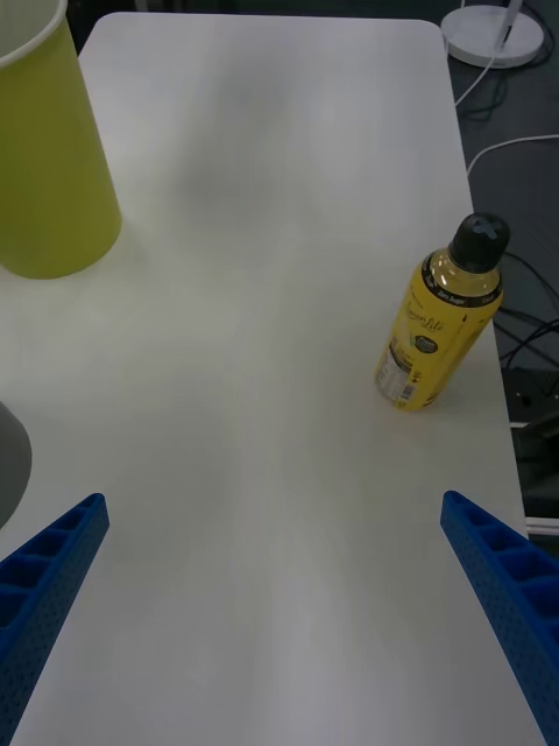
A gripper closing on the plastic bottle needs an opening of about 6 cm.
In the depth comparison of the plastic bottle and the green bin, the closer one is the plastic bottle.
